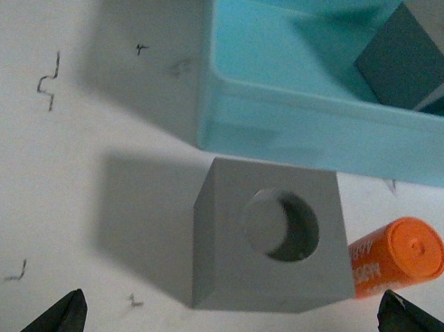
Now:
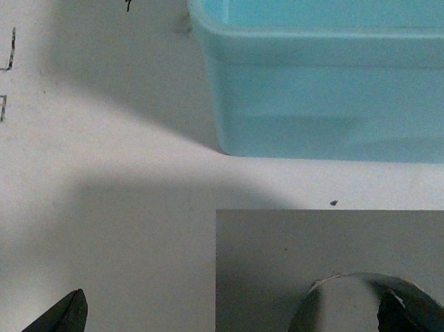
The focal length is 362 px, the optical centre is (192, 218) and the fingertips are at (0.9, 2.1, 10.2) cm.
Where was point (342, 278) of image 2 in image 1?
[268, 195]
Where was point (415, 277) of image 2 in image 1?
[299, 194]
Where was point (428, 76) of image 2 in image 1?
[313, 114]
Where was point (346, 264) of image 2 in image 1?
[272, 185]
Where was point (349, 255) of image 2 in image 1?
[273, 182]
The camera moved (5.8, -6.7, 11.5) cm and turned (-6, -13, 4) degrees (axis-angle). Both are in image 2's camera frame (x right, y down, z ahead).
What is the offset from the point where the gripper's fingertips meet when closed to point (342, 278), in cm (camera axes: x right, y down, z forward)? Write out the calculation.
Same point in image 1: (268, 195)
Lens distortion: small
Without the rotation = (268, 195) rotated by (6, 13, -4) degrees = (358, 144)
Disparity in y = 144 - 278 = -134 px
Pixels from centre = 144 - 218 = -74 px
Depth = (focal length · move down - pixels from centre · move ahead) / disparity = (362 · (-6.7) - (-74) · 11.5) / (-134) = (-2425.4 - (-851)) / (-134) = -1574.4 / (-134) = 11.7 cm
Right of the camera = (x - centre x) · depth / focal length = (342 - 192) · 11.7 / 362 = 4.8 cm
Down from the camera = (y - centre y) · depth / focal length = (278 - 218) · 11.7 / 362 = 1.9 cm
Offset = (right, down, depth) - fingertips = (4.8, 1.9, 11.7) - (0.9, 2.1, 10.2) = (3.9, -0.2, 1.5) cm
Between the fingers? maybe
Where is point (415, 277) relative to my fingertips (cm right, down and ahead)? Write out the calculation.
Same point in image 1: (299, 194)
Lens distortion: small
Without the rotation = (299, 194) rotated by (6, 13, -4) degrees = (395, 140)
Disparity in y = 140 - 277 = -137 px
Pixels from centre = 140 - 218 = -78 px
Depth = (focal length · move down - pixels from centre · move ahead) / disparity = (362 · (-6.7) - (-78) · 11.5) / (-137) = (-2425.4 - (-897)) / (-137) = -1528.4 / (-137) = 11.2 cm
Right of the camera = (x - centre x) · depth / focal length = (415 - 192) · 11.2 / 362 = 6.9 cm
Down from the camera = (y - centre y) · depth / focal length = (277 - 218) · 11.2 / 362 = 1.8 cm
Offset = (right, down, depth) - fingertips = (6.9, 1.8, 11.2) - (0.9, 2.1, 10.2) = (6.0, -0.3, 1.0) cm
Between the fingers? no
